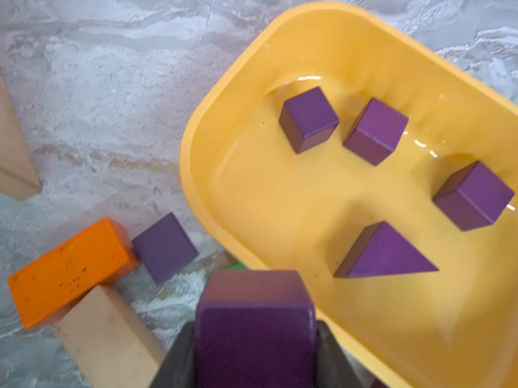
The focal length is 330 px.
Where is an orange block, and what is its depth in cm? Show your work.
Position in the image: (92, 259)
Edge pixels: (56, 248), (84, 294)
Span in the image = sqrt((84 - 56)**2 + (294 - 248)**2) = 54 px
Actual span ~ 2.9 cm
Distance = focal length * actual span / span in the image = 330 * 2.9 / 54 = 17.7 cm
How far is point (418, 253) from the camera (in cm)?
19.8
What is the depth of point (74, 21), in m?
0.276
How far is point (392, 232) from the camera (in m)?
0.201
